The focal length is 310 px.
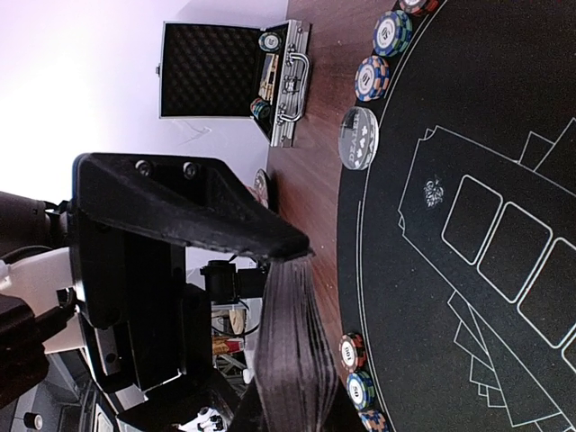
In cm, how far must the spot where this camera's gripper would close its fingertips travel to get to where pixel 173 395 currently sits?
7.3

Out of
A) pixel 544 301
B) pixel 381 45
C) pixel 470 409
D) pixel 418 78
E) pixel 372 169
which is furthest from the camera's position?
pixel 372 169

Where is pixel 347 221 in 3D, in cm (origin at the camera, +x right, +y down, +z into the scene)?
(5.6, 0.9, 30.9)

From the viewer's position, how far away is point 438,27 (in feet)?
0.552

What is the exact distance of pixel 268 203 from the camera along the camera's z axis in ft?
1.963

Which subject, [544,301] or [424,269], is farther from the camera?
[424,269]

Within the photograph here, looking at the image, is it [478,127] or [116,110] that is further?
[116,110]

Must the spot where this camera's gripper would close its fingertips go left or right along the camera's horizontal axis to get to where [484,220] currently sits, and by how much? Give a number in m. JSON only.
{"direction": "right", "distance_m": 0.107}

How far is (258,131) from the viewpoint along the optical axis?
695 millimetres

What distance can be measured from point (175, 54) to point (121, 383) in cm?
59.0

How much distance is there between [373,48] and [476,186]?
0.571 feet

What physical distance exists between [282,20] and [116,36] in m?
0.362

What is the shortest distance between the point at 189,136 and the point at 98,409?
434.5 cm

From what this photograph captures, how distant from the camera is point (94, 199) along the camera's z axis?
9.0cm

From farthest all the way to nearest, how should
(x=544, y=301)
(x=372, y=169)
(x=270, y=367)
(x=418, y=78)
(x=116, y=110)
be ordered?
1. (x=116, y=110)
2. (x=372, y=169)
3. (x=418, y=78)
4. (x=544, y=301)
5. (x=270, y=367)

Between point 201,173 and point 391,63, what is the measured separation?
0.197m

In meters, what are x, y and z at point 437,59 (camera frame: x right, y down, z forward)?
(0.099, -0.105, 0.175)

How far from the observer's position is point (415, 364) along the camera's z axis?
0.199m

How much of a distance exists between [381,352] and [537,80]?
0.777 feet

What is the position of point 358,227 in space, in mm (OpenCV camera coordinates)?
(63, 13, 288)

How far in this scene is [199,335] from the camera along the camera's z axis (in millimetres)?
147

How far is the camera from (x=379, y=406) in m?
0.238

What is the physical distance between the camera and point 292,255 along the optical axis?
0.084 metres

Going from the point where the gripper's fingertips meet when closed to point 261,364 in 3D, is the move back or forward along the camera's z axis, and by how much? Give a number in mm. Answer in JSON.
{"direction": "back", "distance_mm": 26}

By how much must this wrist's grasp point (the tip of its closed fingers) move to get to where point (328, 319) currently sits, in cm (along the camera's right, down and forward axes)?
(4.2, 7.5, 26.3)

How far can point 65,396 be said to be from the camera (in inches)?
113.93

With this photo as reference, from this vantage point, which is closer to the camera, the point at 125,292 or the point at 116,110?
the point at 125,292
